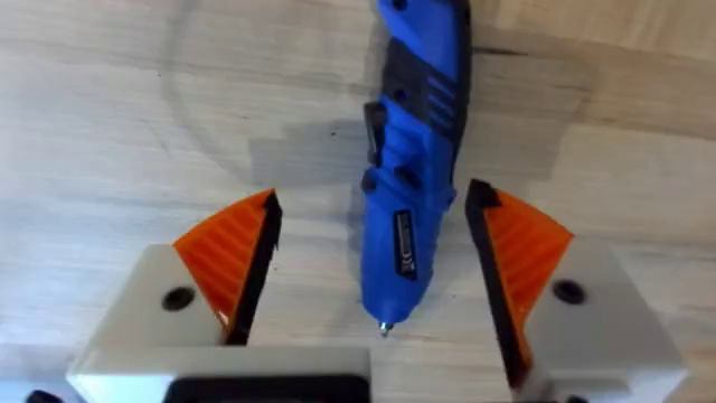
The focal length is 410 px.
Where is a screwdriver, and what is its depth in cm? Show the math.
Position in the image: (413, 158)
Edge pixels: (370, 162), (453, 170)
Size in the image = sqrt((453 - 370)**2 + (170 - 162)**2) = 83 px
Real size ~ 4.6 cm
Depth = focal length * real size / size in the image = 410 * 4.6 / 83 = 22.7 cm
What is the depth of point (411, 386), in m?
0.362
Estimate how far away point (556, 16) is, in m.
0.223
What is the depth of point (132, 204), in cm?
25.8
